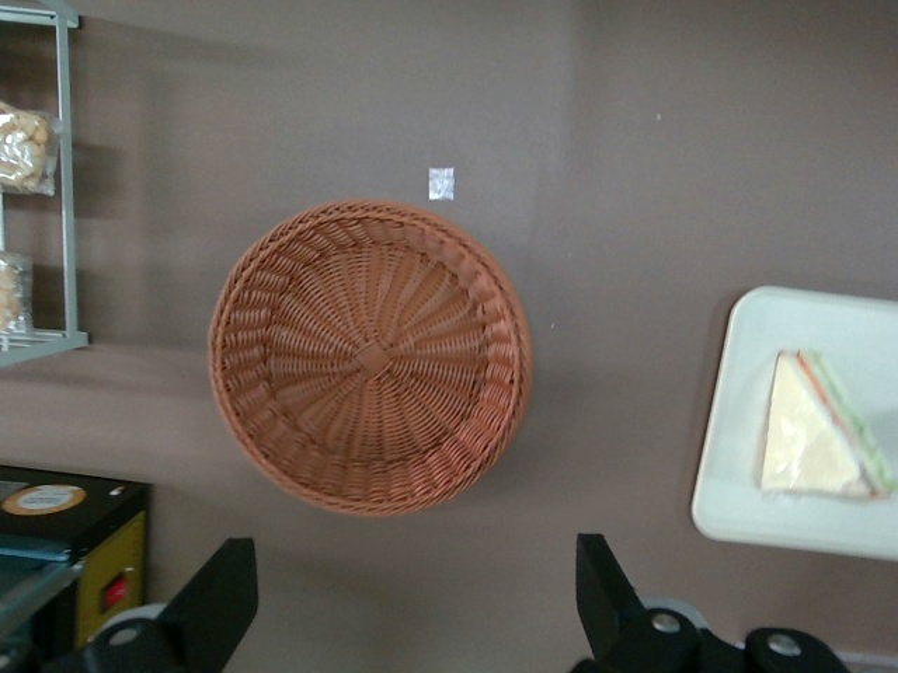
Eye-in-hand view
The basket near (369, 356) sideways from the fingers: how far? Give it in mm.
Left: 69 mm.
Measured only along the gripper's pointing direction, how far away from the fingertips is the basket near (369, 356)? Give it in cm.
38.1 cm.
